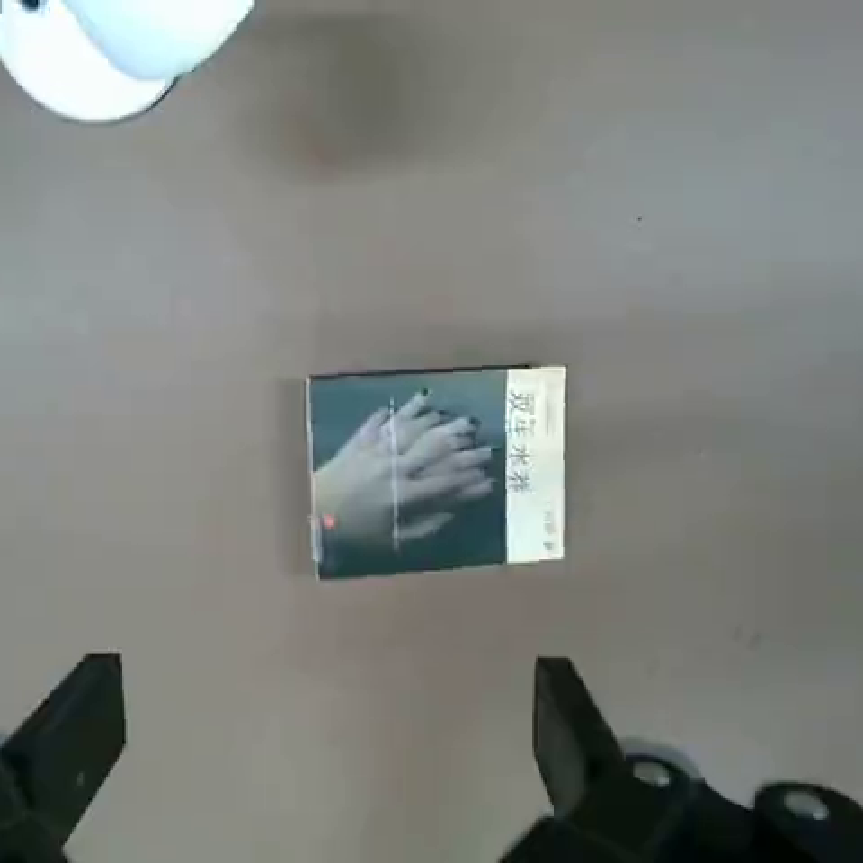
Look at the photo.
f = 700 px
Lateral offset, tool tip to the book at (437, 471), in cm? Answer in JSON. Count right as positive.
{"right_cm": 5.6}
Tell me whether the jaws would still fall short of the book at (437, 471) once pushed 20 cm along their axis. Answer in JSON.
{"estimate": true}
